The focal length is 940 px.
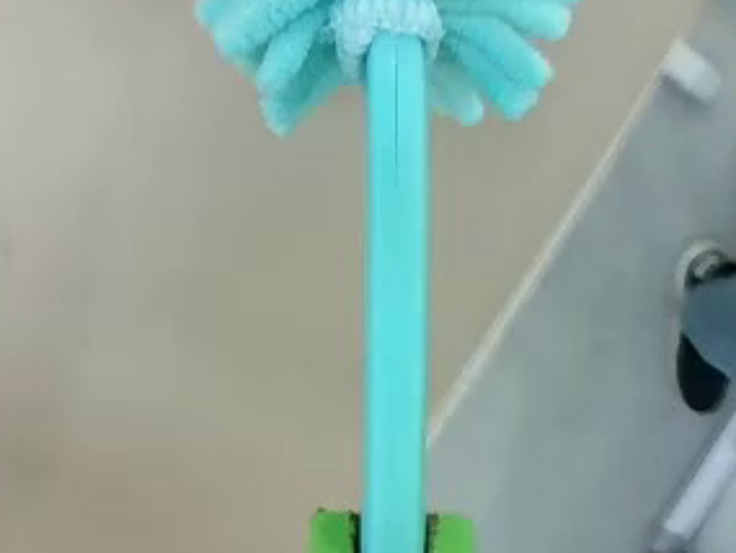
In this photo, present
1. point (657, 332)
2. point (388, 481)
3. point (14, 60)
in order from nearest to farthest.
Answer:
point (388, 481), point (14, 60), point (657, 332)

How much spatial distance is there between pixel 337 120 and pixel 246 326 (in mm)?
99

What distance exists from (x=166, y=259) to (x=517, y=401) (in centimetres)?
99.8

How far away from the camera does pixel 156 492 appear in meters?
0.43

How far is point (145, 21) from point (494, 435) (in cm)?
105.1

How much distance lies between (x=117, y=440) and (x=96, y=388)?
1.04 inches

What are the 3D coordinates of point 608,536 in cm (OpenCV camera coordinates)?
(37.6, 39.9, 139.7)

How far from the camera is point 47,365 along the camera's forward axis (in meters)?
0.41

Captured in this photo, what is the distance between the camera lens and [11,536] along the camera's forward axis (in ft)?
1.39

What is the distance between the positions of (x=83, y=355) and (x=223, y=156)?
11.0cm

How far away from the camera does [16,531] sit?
424 millimetres

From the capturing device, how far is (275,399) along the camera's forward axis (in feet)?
1.39

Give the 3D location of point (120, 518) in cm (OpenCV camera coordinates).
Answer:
(-11.7, 11.5, 42.7)

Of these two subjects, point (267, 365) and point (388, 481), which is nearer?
point (388, 481)

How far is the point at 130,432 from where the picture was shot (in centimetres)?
42.0

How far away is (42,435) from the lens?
16.41 inches

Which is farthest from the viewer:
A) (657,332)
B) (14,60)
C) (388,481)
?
(657,332)

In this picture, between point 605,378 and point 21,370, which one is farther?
point 605,378

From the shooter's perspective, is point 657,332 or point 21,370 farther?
point 657,332

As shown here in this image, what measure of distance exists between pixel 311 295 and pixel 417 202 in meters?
0.27

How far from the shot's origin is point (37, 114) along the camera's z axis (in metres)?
0.39

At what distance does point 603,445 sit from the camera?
136.6 centimetres

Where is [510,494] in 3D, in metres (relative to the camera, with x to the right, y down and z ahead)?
(0.213, 0.322, 1.366)
